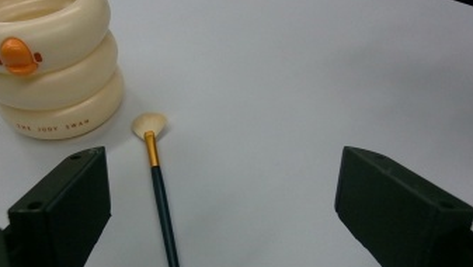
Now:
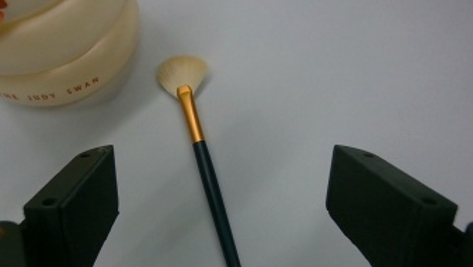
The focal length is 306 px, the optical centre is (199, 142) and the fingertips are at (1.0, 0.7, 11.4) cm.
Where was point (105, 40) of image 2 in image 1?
[98, 96]
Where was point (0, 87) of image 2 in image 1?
[20, 121]
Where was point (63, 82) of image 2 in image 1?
[65, 119]
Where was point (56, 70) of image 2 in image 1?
[61, 112]
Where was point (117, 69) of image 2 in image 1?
[103, 118]
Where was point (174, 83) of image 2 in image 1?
[143, 129]
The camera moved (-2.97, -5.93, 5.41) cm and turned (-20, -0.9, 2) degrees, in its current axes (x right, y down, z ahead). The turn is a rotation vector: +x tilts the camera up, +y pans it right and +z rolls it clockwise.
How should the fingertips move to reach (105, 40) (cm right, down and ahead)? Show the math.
Same point in image 1: (98, 96)
Lens distortion: small
With the camera's turn undone = (98, 96) rotated by (20, 0.9, -2) degrees = (88, -20)
Disparity in y = -20 - 40 = -60 px
Pixels from centre = -20 - 142 = -162 px
Depth = (focal length * move down - pixels from centre * move ahead) / disparity = (306 * (-5.93) - (-162) * 5.41) / (-60) = (-1814.58 - (-876.42)) / (-60) = -938.16 / (-60) = 15.6 cm
Right of the camera = (x - centre x) * depth / focal length = (105 - 199) * 15.6 / 306 = -4.8 cm
Down from the camera = (y - centre y) * depth / focal length = (40 - 142) * 15.6 / 306 = -5.2 cm
From the fingertips = (right, down, depth) - fingertips = (-4.8, -5.2, 15.6) - (1.0, 0.7, 11.4) = (-5.8, -5.9, 4.2) cm
Between the fingers? no
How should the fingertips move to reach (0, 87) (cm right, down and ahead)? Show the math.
Same point in image 1: (20, 121)
Lens distortion: small
With the camera's turn undone = (20, 121) rotated by (20, 0.9, -2) degrees = (9, 14)
Disparity in y = 14 - 87 = -73 px
Pixels from centre = 14 - 142 = -128 px
Depth = (focal length * move down - pixels from centre * move ahead) / disparity = (306 * (-5.93) - (-128) * 5.41) / (-73) = (-1814.58 - (-692.48)) / (-73) = -1122.1 / (-73) = 15.4 cm
Right of the camera = (x - centre x) * depth / focal length = (0 - 199) * 15.4 / 306 = -10.0 cm
Down from the camera = (y - centre y) * depth / focal length = (87 - 142) * 15.4 / 306 = -2.8 cm
From the fingertips = (right, down, depth) - fingertips = (-10.0, -2.8, 15.4) - (1.0, 0.7, 11.4) = (-11.0, -3.5, 4.0) cm
Between the fingers? no
